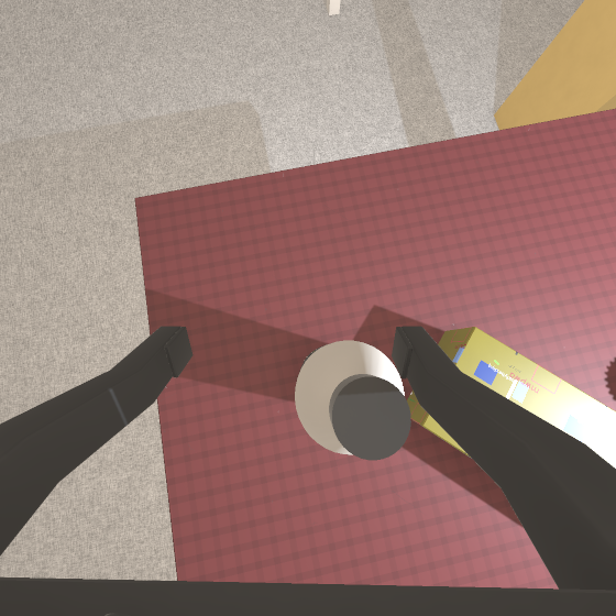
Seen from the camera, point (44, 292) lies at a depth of 1.20 meters.
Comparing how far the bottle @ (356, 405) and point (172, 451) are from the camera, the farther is point (172, 451).
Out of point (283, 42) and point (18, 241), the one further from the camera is point (283, 42).
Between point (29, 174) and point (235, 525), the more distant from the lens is point (29, 174).
